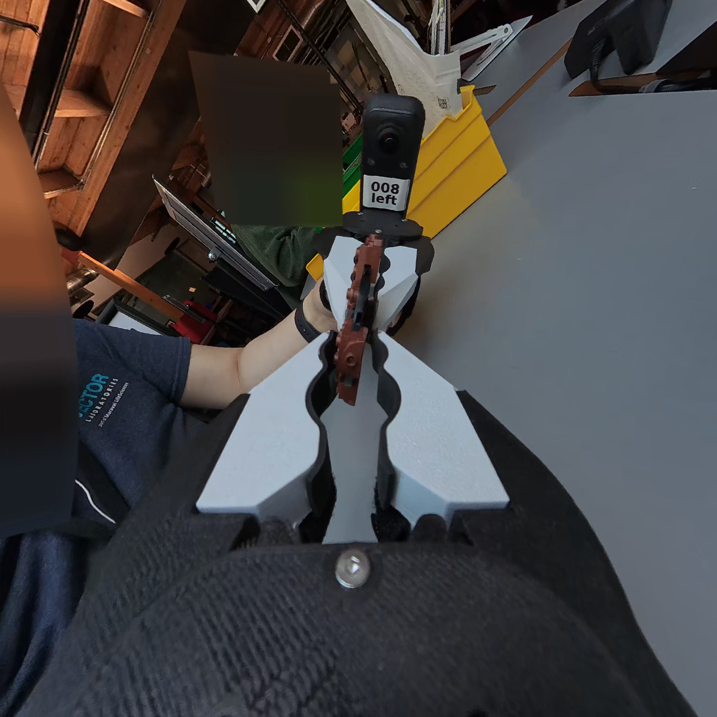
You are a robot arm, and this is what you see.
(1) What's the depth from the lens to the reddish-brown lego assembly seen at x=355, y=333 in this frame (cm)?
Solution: 13.0 cm.
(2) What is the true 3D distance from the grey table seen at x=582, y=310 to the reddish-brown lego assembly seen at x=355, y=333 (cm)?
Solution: 16.1 cm.
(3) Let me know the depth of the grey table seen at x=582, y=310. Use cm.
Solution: 19.5 cm.
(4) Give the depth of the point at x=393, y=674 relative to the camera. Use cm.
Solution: 4.0 cm.
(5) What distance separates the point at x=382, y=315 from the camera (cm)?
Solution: 17.8 cm.
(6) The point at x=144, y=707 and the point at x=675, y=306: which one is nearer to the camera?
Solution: The point at x=144, y=707.
